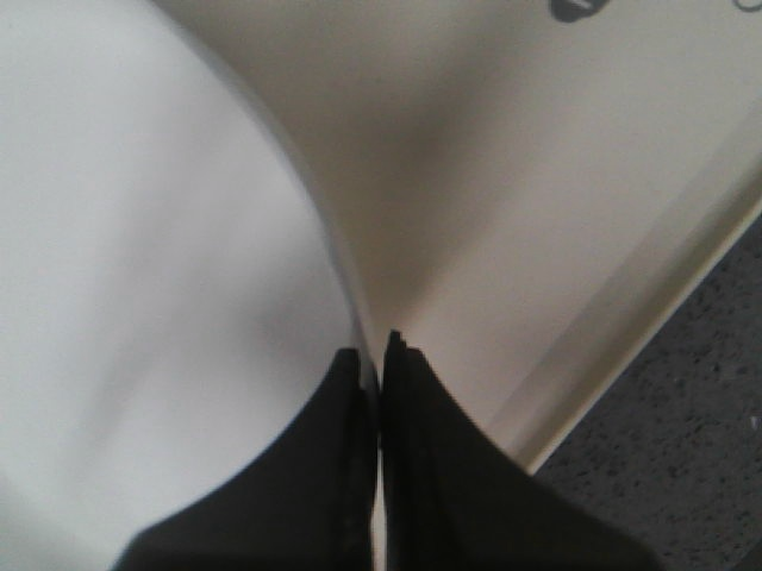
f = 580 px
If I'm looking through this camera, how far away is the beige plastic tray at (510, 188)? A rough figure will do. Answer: ~19 centimeters
